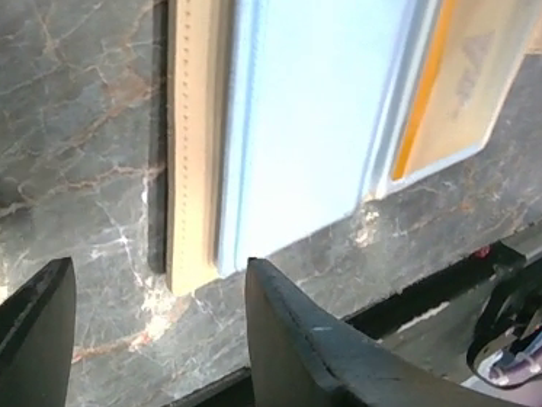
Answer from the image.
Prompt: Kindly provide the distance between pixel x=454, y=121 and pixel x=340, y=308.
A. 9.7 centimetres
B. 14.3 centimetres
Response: A. 9.7 centimetres

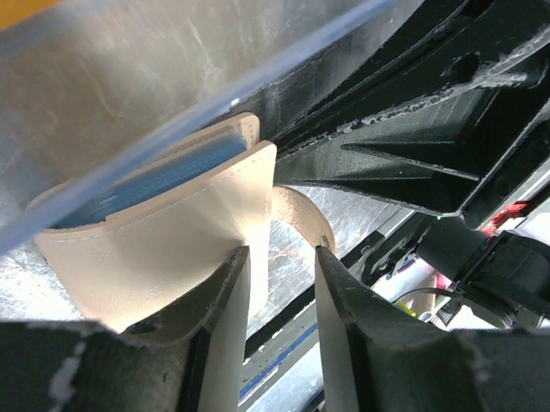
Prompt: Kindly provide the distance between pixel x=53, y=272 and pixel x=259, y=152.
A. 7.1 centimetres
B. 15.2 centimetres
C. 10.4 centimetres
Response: A. 7.1 centimetres

